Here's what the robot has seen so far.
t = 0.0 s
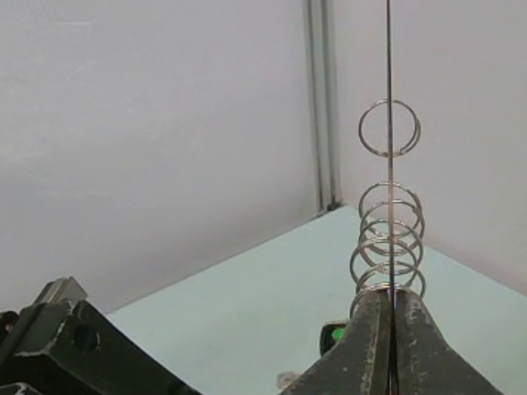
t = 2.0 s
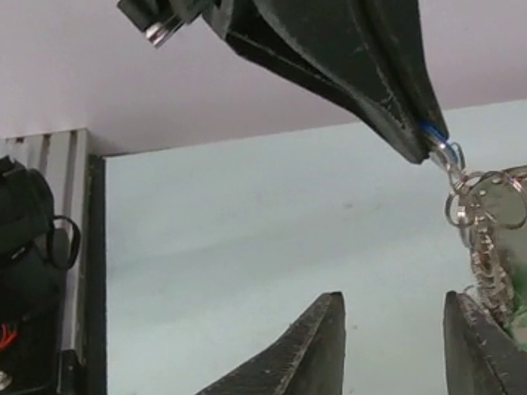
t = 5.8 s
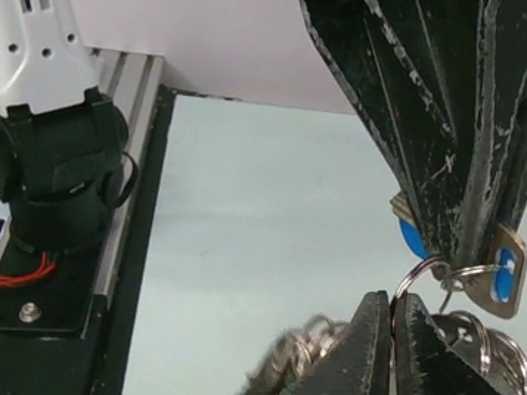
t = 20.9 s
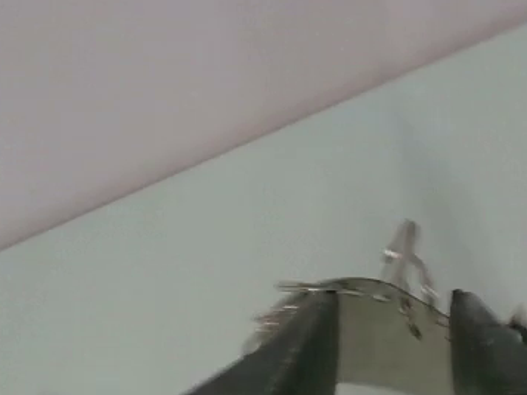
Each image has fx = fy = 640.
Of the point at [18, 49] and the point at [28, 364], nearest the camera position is the point at [18, 49].
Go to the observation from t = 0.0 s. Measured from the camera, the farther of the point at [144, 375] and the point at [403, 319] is the point at [144, 375].
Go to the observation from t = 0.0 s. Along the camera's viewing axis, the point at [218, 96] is 90 centimeters out.
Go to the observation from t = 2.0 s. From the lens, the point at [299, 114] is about 87 centimeters away.
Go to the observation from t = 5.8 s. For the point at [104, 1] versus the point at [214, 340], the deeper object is the point at [104, 1].
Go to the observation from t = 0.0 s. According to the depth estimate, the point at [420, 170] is 86 centimeters from the camera.
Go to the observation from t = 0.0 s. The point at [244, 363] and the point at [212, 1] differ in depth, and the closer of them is the point at [244, 363].
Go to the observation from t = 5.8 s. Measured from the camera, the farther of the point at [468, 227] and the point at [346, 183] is the point at [346, 183].
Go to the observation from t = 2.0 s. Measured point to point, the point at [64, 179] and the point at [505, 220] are 62 centimeters apart.
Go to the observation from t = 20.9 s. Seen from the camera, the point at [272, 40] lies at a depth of 50 centimeters.
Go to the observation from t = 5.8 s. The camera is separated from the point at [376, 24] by 15 centimeters.
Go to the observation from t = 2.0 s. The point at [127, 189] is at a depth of 73 centimeters.
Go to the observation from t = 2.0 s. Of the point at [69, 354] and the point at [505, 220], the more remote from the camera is the point at [69, 354].
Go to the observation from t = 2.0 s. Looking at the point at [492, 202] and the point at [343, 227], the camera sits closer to the point at [492, 202].
